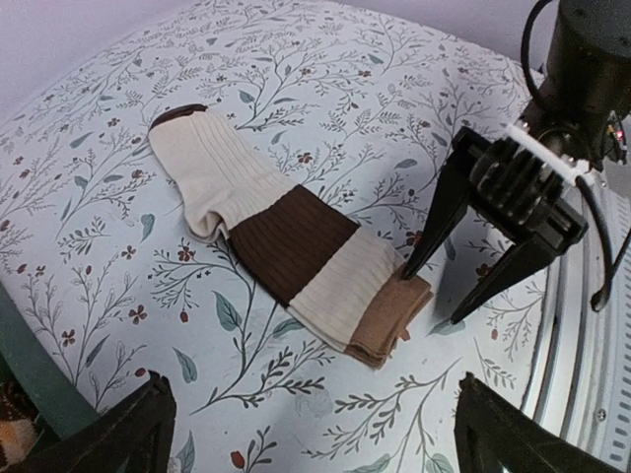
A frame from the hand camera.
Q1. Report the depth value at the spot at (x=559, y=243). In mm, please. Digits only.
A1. 160

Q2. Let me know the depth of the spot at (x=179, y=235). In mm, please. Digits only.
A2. 249

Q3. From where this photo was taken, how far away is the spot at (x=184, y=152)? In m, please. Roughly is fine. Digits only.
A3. 0.29

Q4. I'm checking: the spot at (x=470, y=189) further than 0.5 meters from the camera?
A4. No

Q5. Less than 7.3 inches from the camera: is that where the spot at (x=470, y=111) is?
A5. No

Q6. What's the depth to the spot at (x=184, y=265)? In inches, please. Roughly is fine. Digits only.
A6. 9

